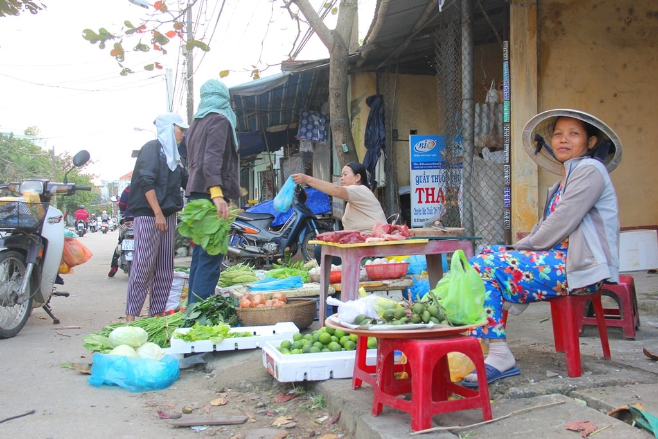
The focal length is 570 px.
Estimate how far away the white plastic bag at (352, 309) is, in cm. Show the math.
Opposite edges: (326, 301), (377, 298)
True span ≈ 24.4 cm
Apparent span = √((377 - 326)² + (301 - 298)²) = 51 px
Depth = focal length × true span / apparent span = 570 × 24.4 / 51 = 272.7 cm
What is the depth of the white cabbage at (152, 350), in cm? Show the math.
Opposite edges: (136, 349), (165, 354)
True span ≈ 21.3 cm
Apparent span = √((165 - 136)² + (354 - 349)²) = 29 px
Depth = focal length × true span / apparent span = 570 × 21.3 / 29 = 418.7 cm
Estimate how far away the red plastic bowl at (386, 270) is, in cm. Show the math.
Opposite edges: (366, 272), (407, 270)
True span ≈ 35.2 cm
Apparent span = √((407 - 366)² + (272 - 270)²) = 41 px
Depth = focal length × true span / apparent span = 570 × 35.2 / 41 = 489.4 cm
